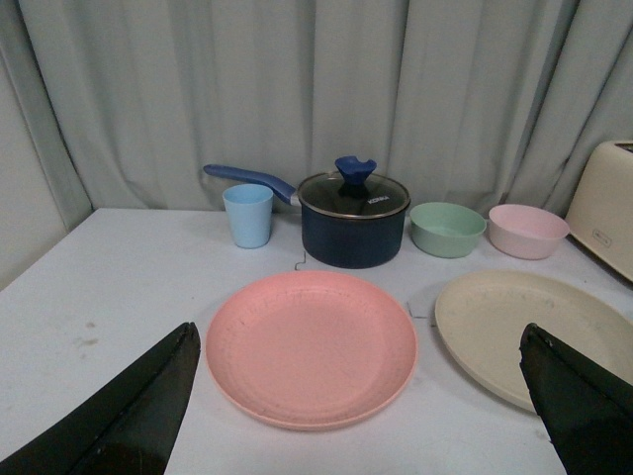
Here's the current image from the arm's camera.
Q1. does the pink plate at pixel (311, 350) fall within 14 cm of gripper tips
A1. No

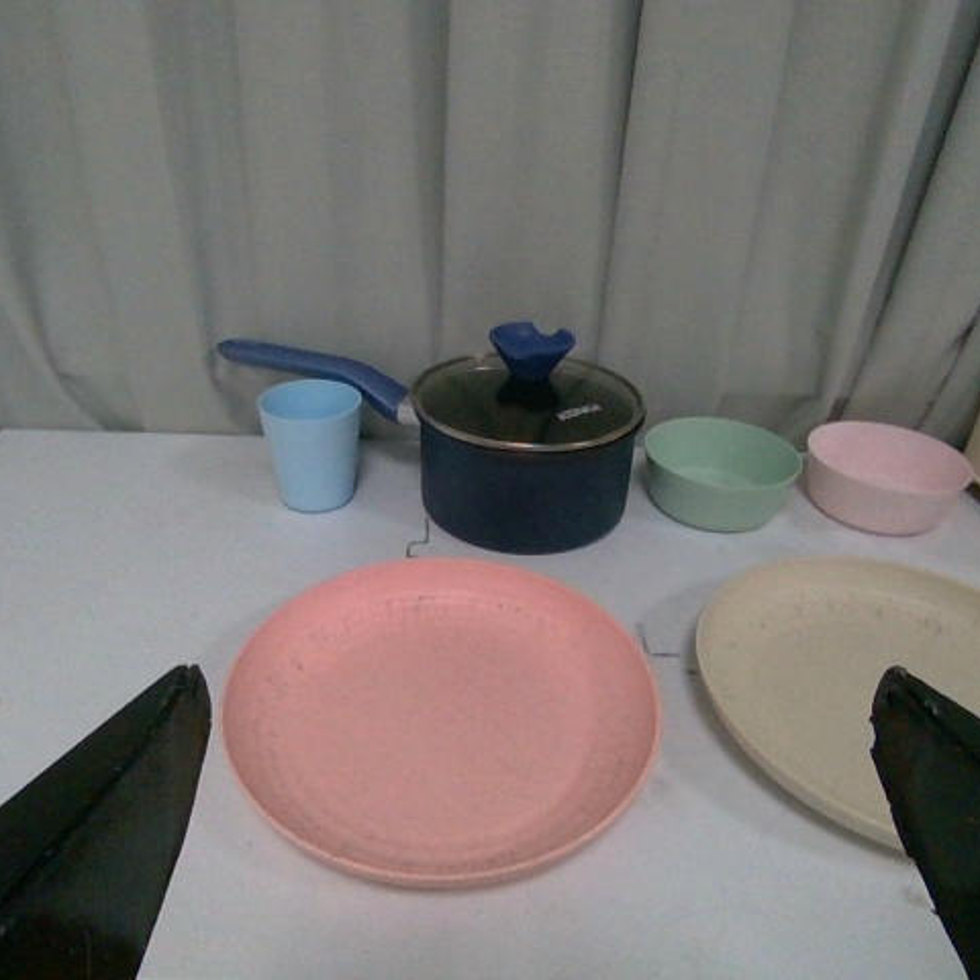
Q2. does the pink plate at pixel (444, 719) fall within 90 cm of gripper tips
A2. Yes

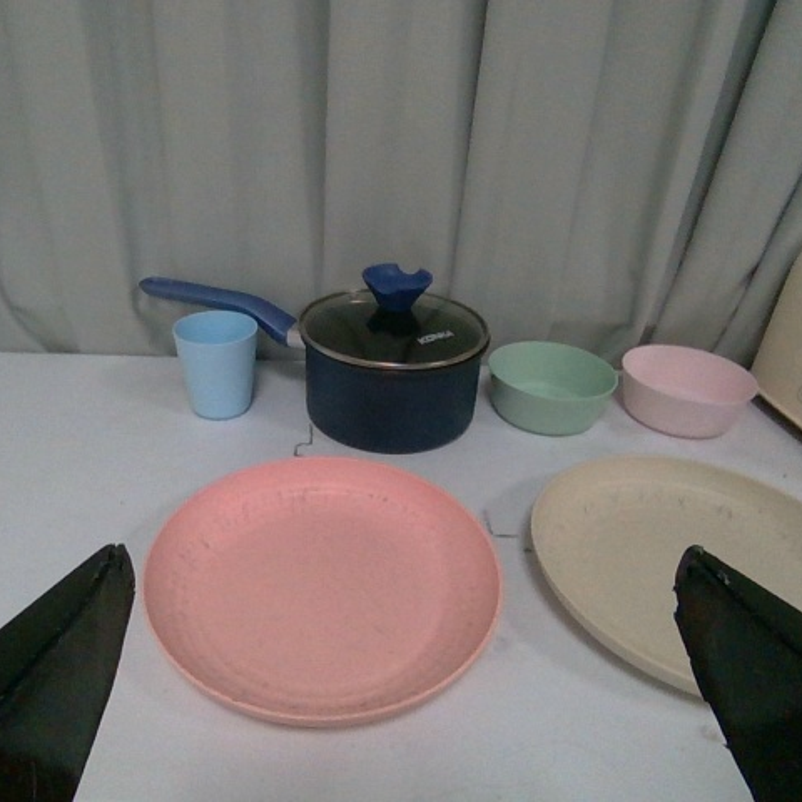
Q3. does the pink plate at pixel (321, 592) fall within 10 cm of gripper tips
A3. No

